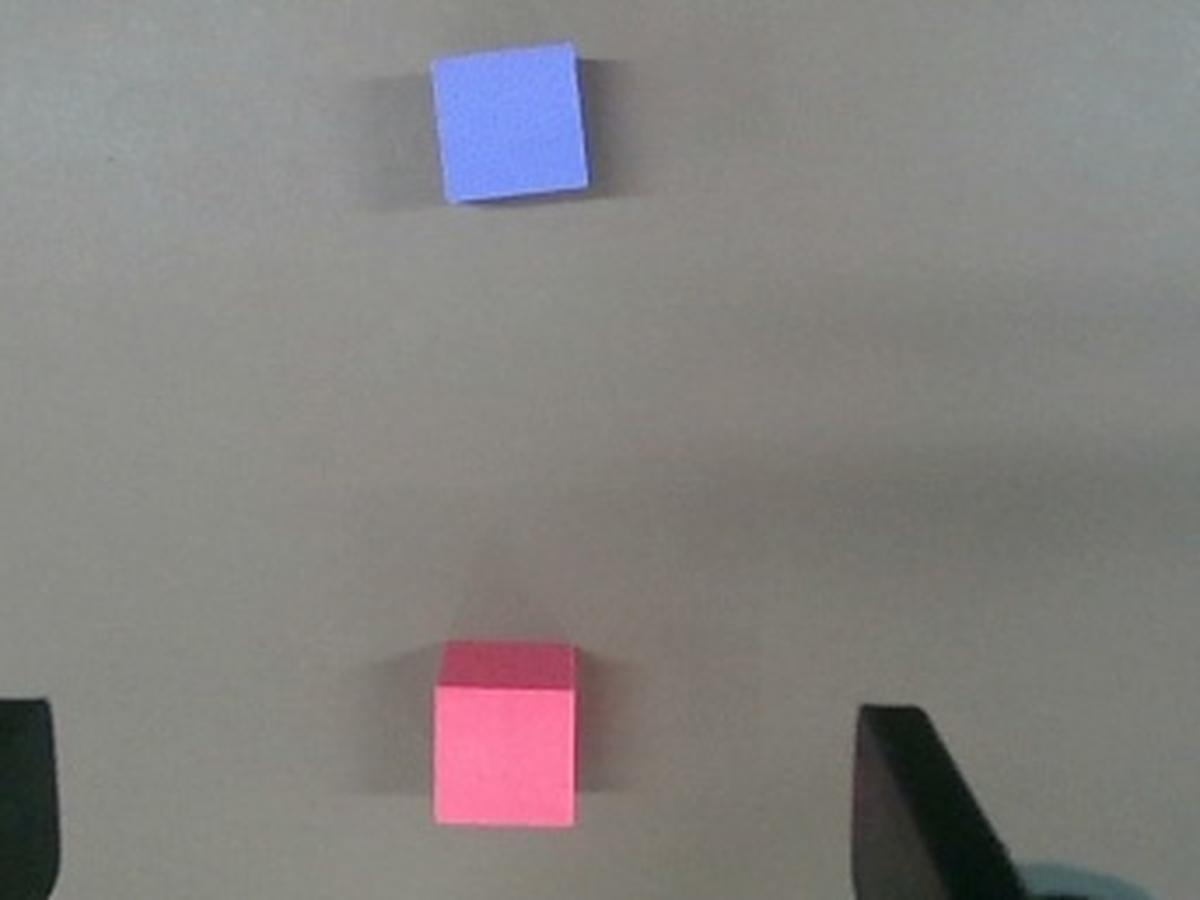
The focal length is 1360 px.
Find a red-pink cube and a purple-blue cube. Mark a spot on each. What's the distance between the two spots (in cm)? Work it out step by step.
Red-pink cube: at (502, 691), depth: about 58.5 cm
Purple-blue cube: at (509, 106), depth: about 56.9 cm
Gap in the image plane: about 25.0 cm
Depth gap = 58.5 - 56.9 = 1.6 cm
Distance = sqrt(gap in the image plane^2 + depth gap^2) = sqrt(25.0^2 + 1.6^2) = 25.1 cm
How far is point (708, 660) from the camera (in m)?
0.642
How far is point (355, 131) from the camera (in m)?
0.627
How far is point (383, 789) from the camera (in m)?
0.647
